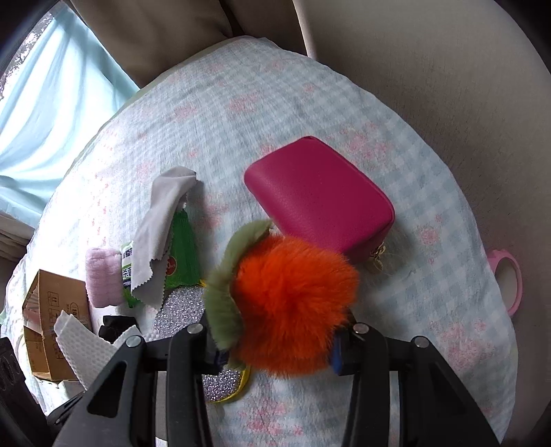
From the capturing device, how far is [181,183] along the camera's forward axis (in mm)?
186

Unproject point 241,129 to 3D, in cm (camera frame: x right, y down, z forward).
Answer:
(-4.0, -12.2, 21.9)

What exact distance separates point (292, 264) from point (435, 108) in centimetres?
37.5

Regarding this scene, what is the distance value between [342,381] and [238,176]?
0.650ft

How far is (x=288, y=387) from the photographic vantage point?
0.417ft

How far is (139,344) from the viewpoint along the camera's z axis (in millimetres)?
61

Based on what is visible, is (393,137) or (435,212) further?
(393,137)

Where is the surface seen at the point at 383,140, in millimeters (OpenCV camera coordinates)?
(97, -86, 160)

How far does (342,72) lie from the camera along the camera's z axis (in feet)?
1.392

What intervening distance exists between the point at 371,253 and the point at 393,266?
0.027 metres

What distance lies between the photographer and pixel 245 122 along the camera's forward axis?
0.727 ft

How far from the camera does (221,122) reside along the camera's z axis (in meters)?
0.235

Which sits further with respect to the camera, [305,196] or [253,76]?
[253,76]

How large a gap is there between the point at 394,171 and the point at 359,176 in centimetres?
5.2

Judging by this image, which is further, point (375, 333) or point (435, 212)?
point (435, 212)

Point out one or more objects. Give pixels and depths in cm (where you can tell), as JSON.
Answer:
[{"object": "magenta case", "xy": [317, 196], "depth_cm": 13.1}, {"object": "pink tape roll", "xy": [510, 282]}]

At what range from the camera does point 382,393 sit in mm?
43

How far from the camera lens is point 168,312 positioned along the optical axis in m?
0.164
